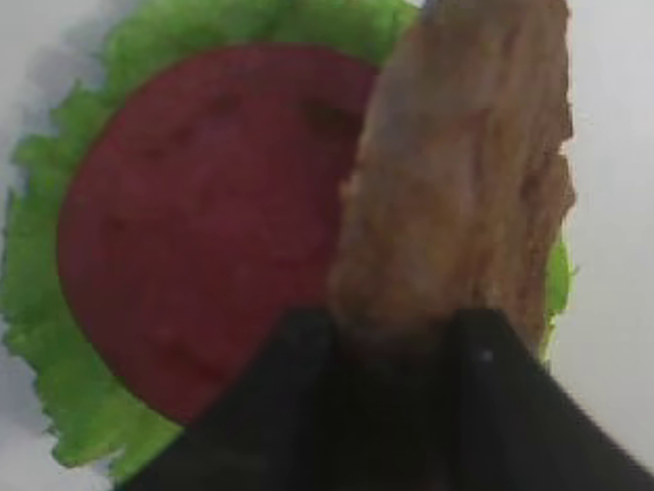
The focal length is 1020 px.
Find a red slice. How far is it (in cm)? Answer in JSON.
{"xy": [207, 232], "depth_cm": 21.1}
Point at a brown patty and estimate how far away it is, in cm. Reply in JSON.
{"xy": [456, 212], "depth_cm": 11.5}
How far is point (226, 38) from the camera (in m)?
0.212
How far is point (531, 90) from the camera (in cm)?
13.1
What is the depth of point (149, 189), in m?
0.209
